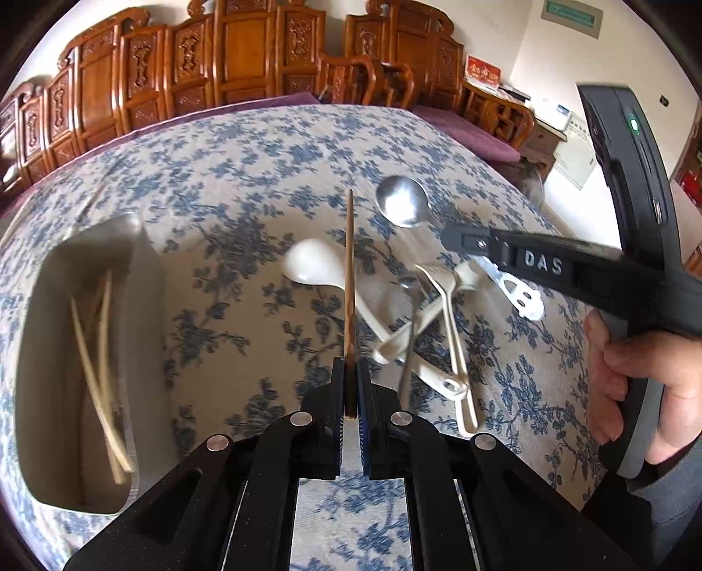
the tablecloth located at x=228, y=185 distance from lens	27.3 cm.
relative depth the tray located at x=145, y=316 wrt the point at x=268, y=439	7.1 cm.
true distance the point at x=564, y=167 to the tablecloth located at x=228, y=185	185.0 cm.
